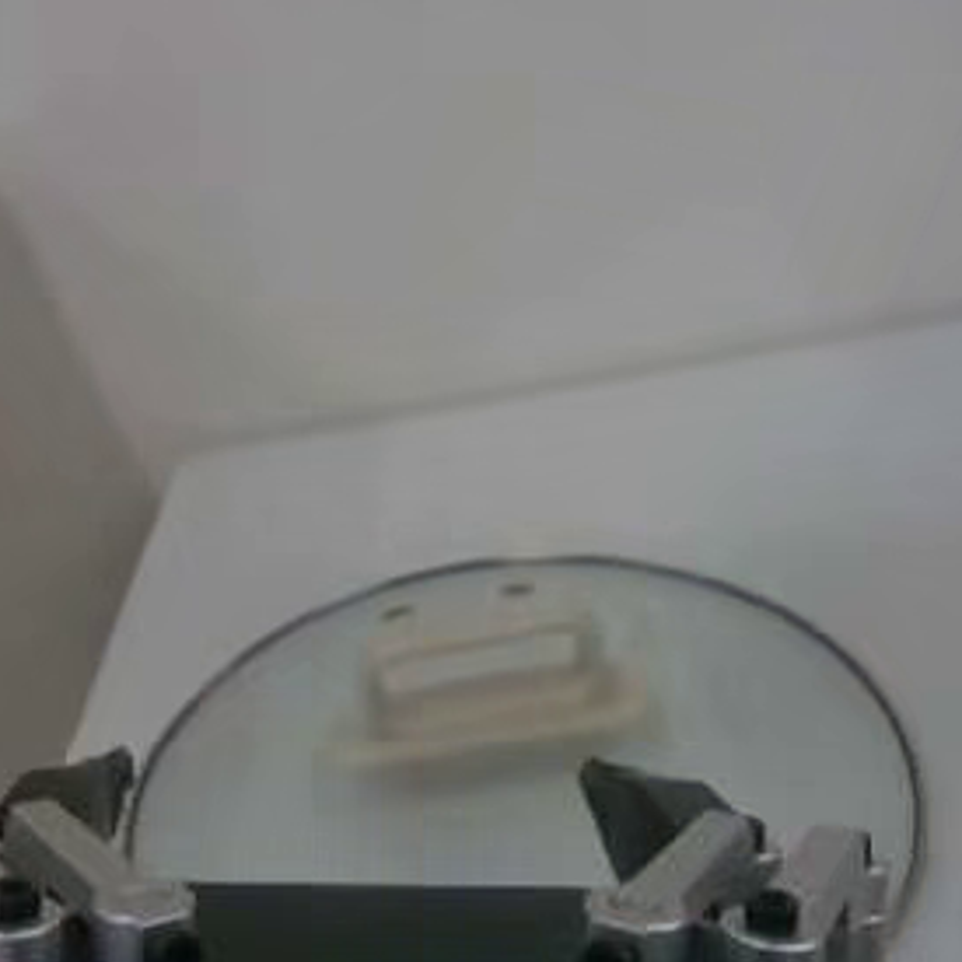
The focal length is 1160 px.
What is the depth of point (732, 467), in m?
0.587
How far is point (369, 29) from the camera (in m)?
0.633
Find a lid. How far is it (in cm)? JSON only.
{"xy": [369, 760], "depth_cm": 40.7}
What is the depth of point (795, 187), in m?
0.659
